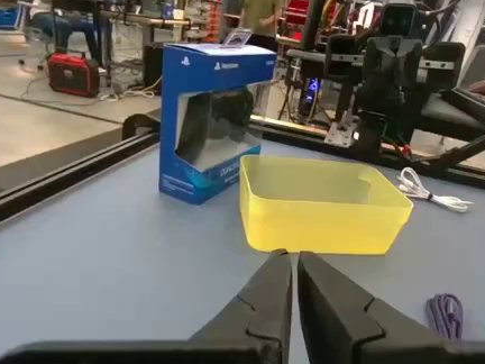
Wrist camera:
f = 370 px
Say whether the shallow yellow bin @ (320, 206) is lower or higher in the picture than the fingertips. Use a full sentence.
In the picture, the shallow yellow bin @ (320, 206) appears higher than the fingertips.
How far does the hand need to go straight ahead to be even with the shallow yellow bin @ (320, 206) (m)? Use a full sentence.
Looking down the gripper's axis, the fingertips are behind the shallow yellow bin @ (320, 206) by 0.291 meters.
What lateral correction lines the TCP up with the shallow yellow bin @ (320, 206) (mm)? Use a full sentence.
The left/right displacement of the shallow yellow bin @ (320, 206) relative to the tool tip is 54 millimeters right.
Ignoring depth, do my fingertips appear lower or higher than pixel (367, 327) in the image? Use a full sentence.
In the image, the fingertips appear higher than pixel (367, 327).
